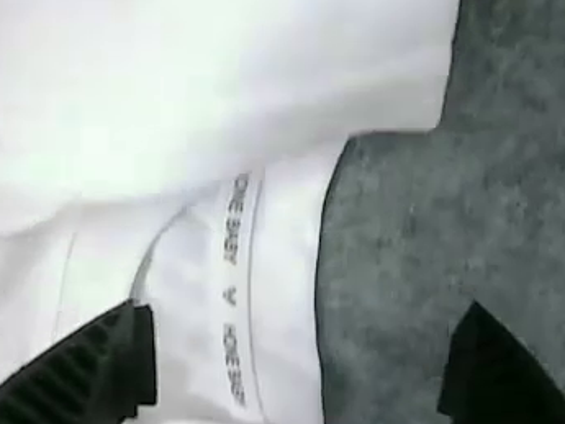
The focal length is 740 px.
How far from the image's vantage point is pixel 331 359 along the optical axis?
0.668 feet

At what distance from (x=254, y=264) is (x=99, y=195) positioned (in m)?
0.043

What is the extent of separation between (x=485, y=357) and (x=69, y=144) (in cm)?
9.6

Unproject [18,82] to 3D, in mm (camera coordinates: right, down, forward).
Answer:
(-56, -28, 154)

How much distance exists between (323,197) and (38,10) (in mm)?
76

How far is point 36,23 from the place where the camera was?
149 mm

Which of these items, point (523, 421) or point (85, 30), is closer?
point (523, 421)

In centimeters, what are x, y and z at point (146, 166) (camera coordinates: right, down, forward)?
(-3.0, -1.0, 16.1)

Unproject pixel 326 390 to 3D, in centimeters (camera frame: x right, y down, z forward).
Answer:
(1.2, 5.0, 20.9)

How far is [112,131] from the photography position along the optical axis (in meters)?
0.158

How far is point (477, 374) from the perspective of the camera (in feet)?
0.367

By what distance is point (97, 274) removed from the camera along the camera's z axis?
0.609 feet

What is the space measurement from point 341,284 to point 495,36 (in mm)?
69

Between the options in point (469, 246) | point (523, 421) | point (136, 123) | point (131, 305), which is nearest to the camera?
point (523, 421)

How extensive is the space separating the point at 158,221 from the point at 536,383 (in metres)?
0.097

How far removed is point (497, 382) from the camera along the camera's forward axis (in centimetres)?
10.9

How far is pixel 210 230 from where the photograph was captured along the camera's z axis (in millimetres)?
180

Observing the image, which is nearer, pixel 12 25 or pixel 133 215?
pixel 12 25

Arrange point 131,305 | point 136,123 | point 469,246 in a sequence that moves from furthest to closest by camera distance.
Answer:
point 469,246 → point 136,123 → point 131,305

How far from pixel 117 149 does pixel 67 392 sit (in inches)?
2.70

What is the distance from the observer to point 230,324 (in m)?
0.194

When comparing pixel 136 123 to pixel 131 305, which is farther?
pixel 136 123

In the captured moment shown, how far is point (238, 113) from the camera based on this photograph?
15.7 cm
